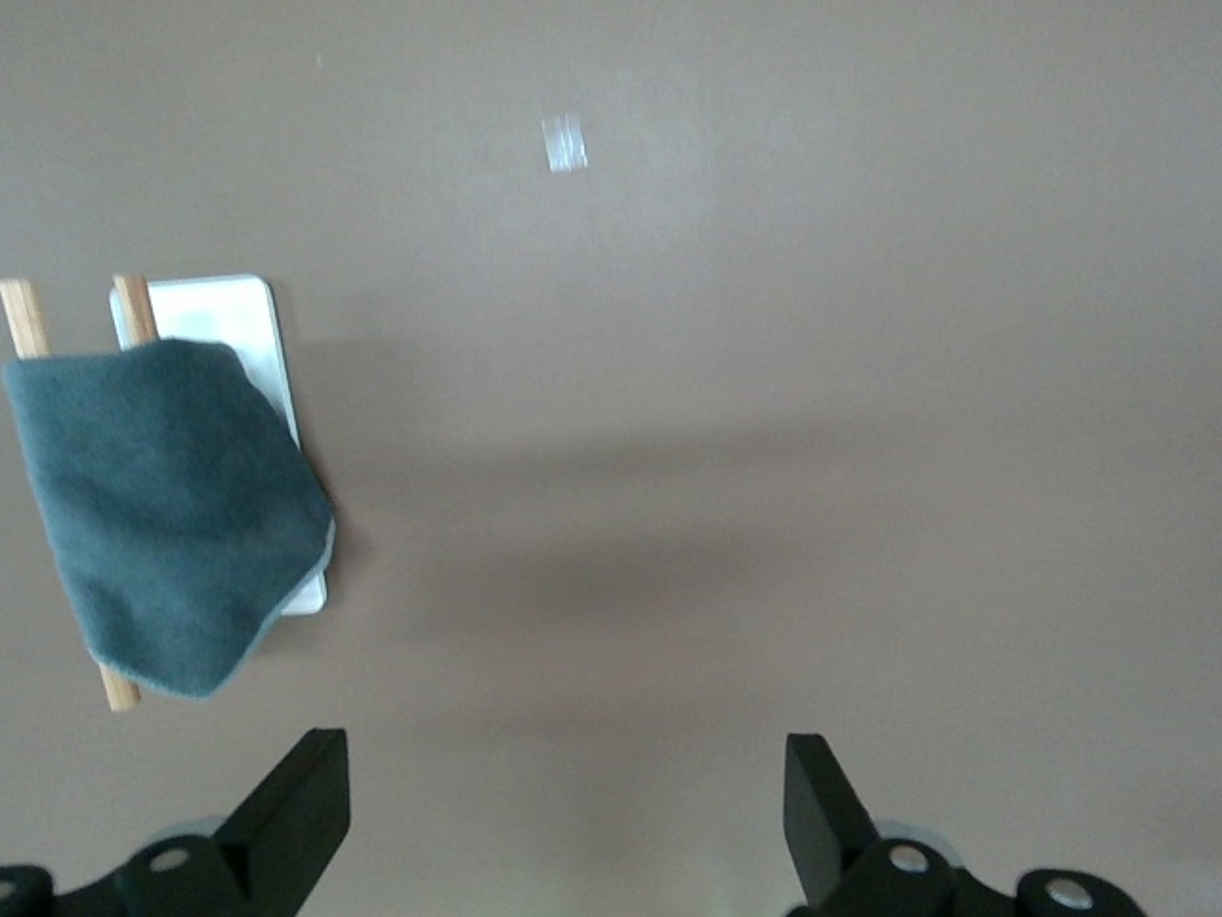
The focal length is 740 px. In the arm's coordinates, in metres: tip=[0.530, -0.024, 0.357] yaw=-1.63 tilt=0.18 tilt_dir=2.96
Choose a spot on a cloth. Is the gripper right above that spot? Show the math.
Cloth: pixel (184, 505)
Spot straight below the gripper: (612, 420)
Gap right in the image ≈ -0.243 m
Gap up in the image ≈ -0.024 m
Image right, in the arm's axes = (cos(yaw), sin(yaw)) = (cos(-1.63), sin(-1.63)) = (-0.059, -0.998)
Image up, in the arm's axes = (-sin(yaw), cos(yaw)) = (0.998, -0.059)
Move = gap right × image right + gap up × image up = -0.243 × (-0.059, -0.998) + (-0.024) × (0.998, -0.059) = (-0.010, 0.244) m
Target = tip + move = (0.530, -0.024) + (-0.010, 0.244) = (0.520, 0.220) m
Length of the move = √((-0.010)² + 0.244²) = 0.244 m
Lined up (within 0.02 m)? 0.244 ≥ 0.02, so no
